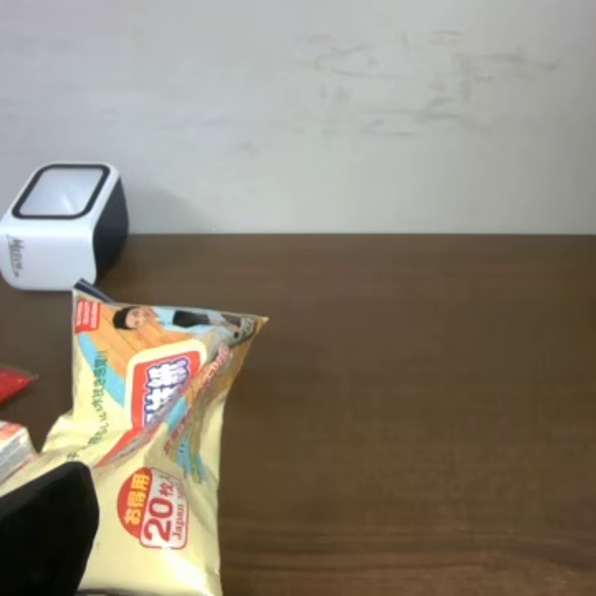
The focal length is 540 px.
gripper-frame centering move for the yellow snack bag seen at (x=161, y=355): Left 12.1 cm, down 10.2 cm.
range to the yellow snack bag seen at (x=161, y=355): 33.5 cm.
